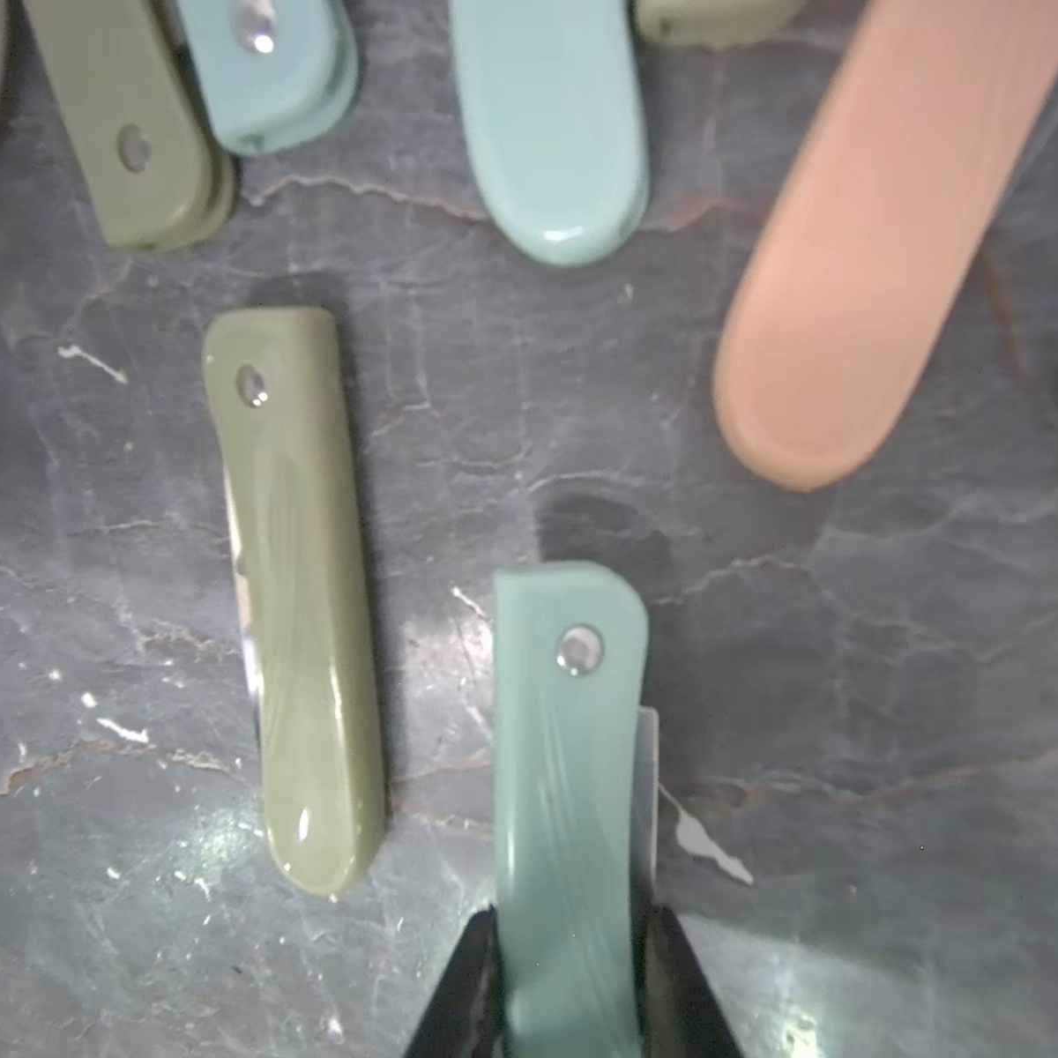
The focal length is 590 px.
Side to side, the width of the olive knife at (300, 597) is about 0.024 metres.
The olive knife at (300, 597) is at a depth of 0.096 metres.
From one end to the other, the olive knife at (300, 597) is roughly 0.096 metres.
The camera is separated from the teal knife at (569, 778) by 0.083 metres.
